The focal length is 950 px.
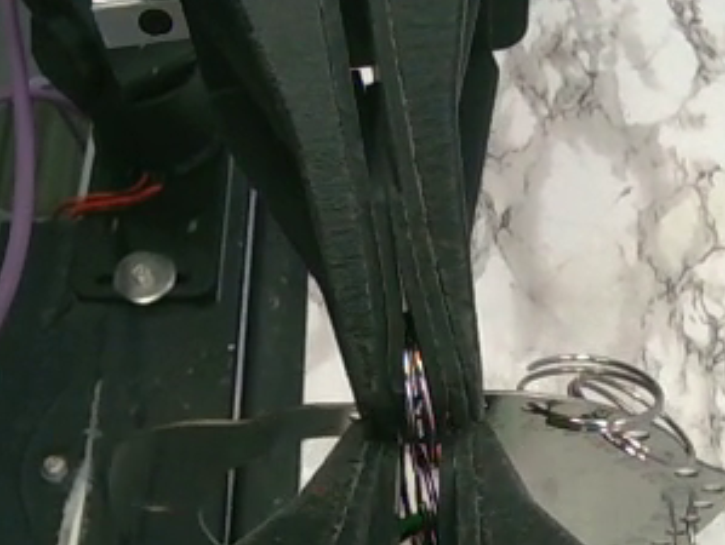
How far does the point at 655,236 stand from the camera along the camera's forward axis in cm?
48.5

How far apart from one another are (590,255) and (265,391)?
17.7 centimetres

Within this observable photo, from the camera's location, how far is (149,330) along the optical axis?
0.471 m

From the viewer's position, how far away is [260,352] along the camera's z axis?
1.531 feet

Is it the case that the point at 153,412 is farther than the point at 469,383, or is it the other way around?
the point at 153,412

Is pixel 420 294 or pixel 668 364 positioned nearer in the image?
pixel 420 294

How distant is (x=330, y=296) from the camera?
0.128 meters

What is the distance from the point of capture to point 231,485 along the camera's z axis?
430 millimetres

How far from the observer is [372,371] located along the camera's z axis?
5.00 inches

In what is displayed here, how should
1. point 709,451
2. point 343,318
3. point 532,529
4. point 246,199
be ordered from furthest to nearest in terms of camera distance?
point 246,199
point 709,451
point 343,318
point 532,529

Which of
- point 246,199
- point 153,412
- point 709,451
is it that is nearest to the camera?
point 709,451

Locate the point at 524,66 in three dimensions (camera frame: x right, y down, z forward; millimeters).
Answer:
(95, -119, 552)

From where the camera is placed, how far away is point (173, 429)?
1.453ft

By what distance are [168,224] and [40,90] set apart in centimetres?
11.8

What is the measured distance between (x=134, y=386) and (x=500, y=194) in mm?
208

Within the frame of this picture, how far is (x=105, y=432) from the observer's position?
1.455 feet

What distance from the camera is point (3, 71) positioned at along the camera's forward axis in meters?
0.562

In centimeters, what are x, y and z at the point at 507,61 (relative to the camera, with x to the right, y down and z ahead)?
(8.5, -12.2, 55.4)

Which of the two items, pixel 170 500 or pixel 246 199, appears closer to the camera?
pixel 170 500

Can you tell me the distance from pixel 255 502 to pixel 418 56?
0.335m

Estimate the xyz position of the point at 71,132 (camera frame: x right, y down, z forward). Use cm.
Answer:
(-15.6, -7.5, 53.6)

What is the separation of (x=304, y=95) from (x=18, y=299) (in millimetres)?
397

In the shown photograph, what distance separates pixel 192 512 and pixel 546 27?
1.130ft
